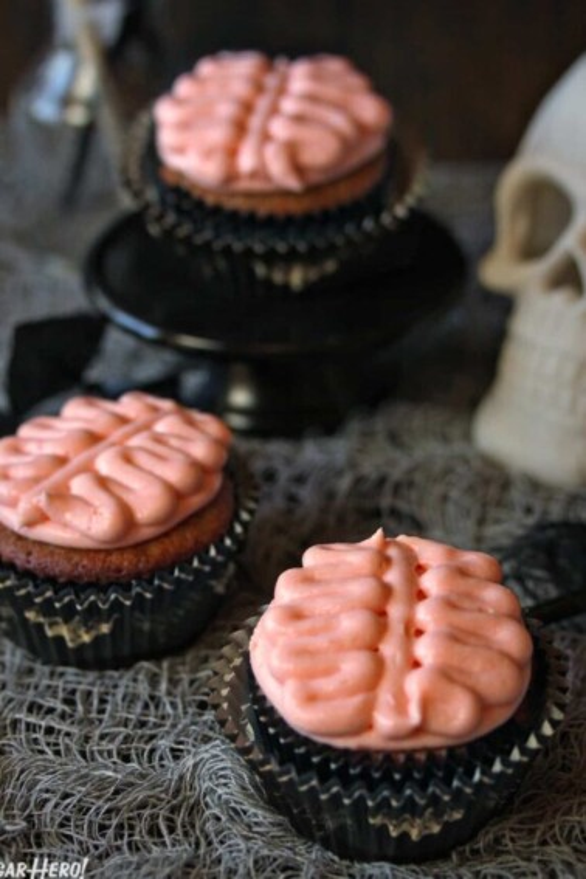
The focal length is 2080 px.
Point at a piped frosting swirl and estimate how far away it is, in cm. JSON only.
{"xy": [392, 647], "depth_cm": 43.6}
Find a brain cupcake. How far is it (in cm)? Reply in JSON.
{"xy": [392, 696], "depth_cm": 42.8}
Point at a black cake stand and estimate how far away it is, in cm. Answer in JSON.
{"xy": [275, 324], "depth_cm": 56.6}
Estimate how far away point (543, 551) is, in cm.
53.1
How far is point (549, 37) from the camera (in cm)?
76.1
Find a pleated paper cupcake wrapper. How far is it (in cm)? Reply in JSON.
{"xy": [385, 782], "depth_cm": 43.3}
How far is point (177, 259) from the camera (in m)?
0.596
